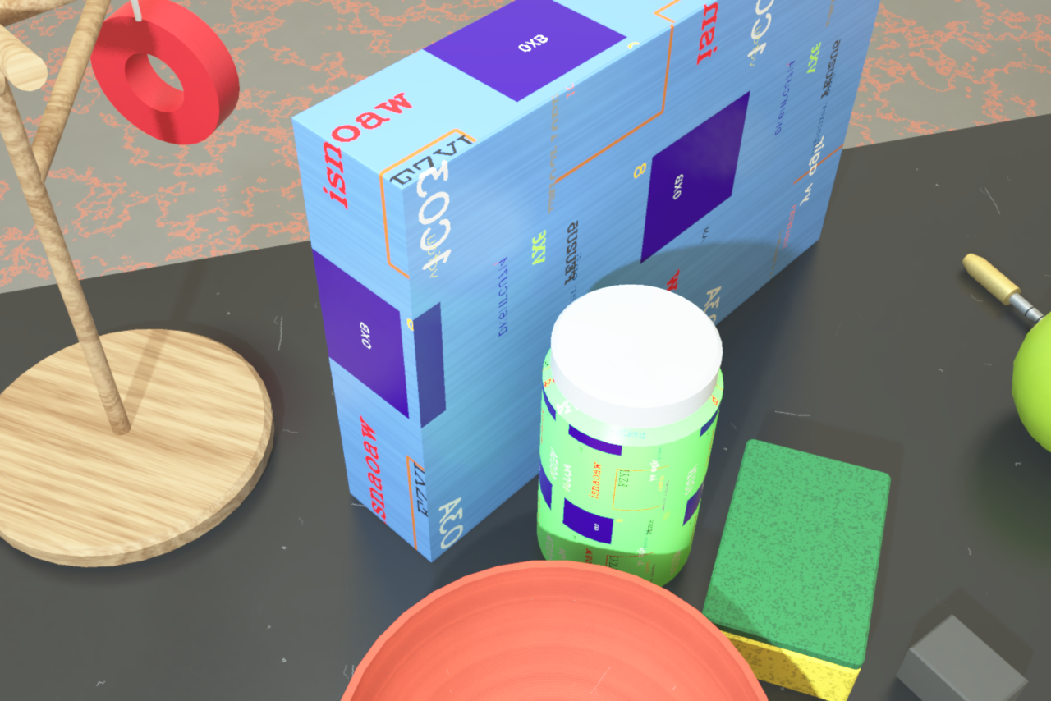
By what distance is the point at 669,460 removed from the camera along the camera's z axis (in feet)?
1.399

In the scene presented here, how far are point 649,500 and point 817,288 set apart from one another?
9.38 inches

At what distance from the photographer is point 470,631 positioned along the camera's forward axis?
44.9 centimetres

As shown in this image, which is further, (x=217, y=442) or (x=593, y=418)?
(x=217, y=442)

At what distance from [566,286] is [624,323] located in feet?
0.146

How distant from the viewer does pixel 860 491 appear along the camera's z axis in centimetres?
49.4

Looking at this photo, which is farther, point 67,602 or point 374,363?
point 67,602

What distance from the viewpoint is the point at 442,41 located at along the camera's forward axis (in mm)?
416

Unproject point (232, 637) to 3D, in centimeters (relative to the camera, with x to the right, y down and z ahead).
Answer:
(-12.1, 11.8, 48.0)

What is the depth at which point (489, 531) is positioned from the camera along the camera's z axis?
518 millimetres

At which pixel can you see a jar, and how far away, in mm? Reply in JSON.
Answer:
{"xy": [626, 430], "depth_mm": 417}

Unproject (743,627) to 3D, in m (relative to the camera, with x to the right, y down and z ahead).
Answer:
(0.084, 0.107, 0.448)

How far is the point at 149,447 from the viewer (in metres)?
0.531

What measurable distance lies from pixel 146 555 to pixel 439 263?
0.208 m

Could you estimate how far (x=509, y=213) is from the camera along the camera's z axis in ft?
1.344

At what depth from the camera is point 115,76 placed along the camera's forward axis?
1.848 feet

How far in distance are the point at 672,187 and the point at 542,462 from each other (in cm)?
12.9

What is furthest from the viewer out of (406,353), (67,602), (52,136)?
(67,602)

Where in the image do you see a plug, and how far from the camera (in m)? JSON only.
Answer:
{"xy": [999, 286], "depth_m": 0.621}
